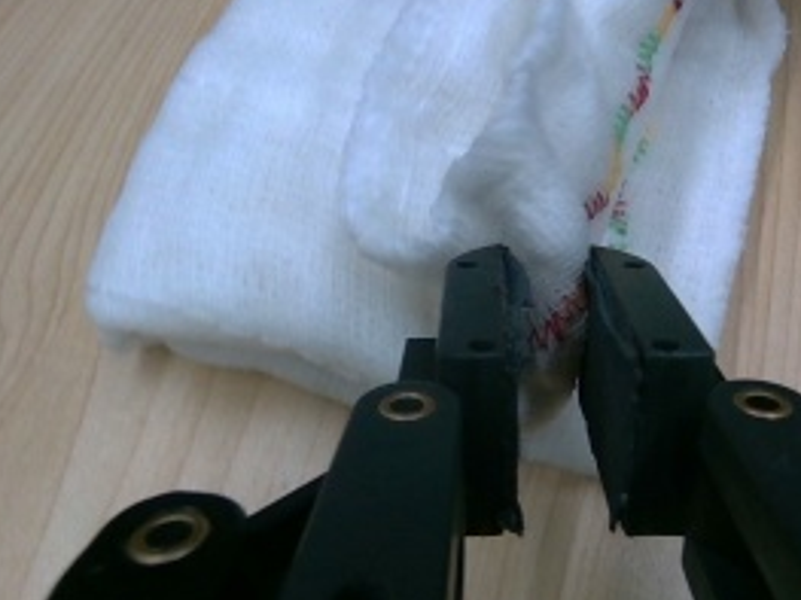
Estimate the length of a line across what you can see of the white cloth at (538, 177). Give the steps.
True size: about 12.2 cm
Endpoints: (179, 79), (740, 233)
Apparent size = sqrt((740 - 179)^2 + (233 - 79)^2) = 582 px
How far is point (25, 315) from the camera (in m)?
0.15
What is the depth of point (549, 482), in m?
0.13
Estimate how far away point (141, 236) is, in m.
0.12
